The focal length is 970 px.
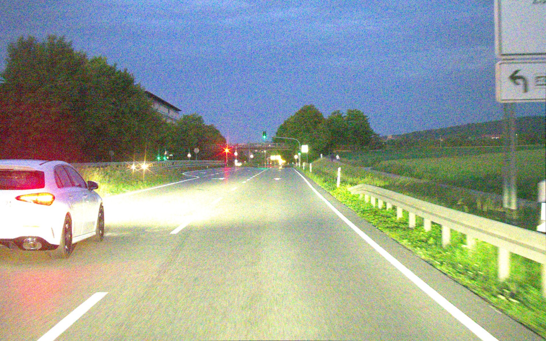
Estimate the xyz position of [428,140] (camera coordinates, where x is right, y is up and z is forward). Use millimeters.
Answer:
(2382, 404, 14754)

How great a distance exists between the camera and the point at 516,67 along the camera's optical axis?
14.3 metres

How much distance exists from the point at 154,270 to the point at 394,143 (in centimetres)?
439

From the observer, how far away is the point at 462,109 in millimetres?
14511

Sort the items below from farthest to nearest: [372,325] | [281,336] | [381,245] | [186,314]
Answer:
[381,245]
[186,314]
[372,325]
[281,336]

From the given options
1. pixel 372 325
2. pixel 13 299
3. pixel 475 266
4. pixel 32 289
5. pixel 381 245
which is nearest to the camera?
pixel 372 325

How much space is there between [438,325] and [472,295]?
6.60 feet

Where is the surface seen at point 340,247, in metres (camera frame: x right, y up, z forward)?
(1.15, -1.33, 16.11)

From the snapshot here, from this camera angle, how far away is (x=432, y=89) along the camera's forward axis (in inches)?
575

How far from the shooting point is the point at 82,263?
13405 millimetres

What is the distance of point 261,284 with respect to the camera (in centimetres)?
1153

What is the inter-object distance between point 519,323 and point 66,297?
15.2ft

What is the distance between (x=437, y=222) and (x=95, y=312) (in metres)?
9.96

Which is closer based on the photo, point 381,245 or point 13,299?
point 13,299

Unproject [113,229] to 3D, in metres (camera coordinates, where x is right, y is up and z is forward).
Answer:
(-3.14, -1.23, 19.35)

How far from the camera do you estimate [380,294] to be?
35.1ft

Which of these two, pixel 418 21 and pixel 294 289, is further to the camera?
pixel 418 21

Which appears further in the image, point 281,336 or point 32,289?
point 32,289

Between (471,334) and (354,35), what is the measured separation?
7363mm

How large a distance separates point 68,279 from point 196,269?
185 centimetres

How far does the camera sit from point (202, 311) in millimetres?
9443

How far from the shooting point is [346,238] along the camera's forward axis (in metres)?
17.8

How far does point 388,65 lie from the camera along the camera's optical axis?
1472cm
